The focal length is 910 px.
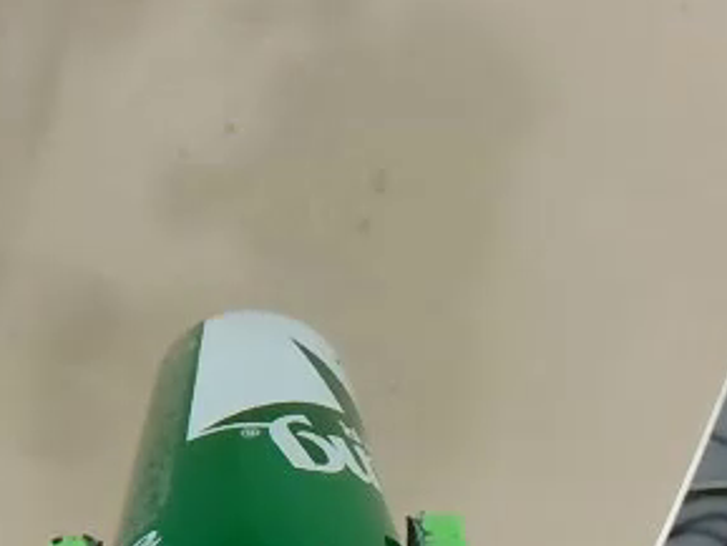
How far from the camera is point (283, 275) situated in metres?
0.454

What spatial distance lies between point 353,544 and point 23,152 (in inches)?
14.02

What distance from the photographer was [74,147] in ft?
1.408

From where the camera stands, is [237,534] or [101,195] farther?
[101,195]

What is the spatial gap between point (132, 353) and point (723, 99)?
1.105 feet

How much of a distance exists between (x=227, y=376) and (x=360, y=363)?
28.9cm

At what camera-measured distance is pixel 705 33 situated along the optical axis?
44.7 centimetres

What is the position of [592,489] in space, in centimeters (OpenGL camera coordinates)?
(13.1, -12.1, -50.1)

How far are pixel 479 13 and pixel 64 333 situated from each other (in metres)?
0.262

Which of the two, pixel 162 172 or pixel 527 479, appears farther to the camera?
pixel 527 479

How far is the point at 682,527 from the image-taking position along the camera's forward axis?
4.996ft

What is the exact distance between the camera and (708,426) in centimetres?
49.9

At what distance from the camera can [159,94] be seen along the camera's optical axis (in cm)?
42.7

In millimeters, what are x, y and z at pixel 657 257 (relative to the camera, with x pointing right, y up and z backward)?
(157, 9, -473)

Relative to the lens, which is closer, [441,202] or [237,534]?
[237,534]

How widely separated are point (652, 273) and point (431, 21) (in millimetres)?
176

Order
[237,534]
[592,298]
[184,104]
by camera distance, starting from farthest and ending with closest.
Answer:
[592,298], [184,104], [237,534]

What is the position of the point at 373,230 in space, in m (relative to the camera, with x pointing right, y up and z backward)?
(0.005, 0.021, -0.453)

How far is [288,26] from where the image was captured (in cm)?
42.6

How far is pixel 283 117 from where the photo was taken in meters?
0.436

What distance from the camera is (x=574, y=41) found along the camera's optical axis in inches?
17.36

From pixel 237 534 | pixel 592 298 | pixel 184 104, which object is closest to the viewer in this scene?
pixel 237 534

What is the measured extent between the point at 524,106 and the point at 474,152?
0.112ft
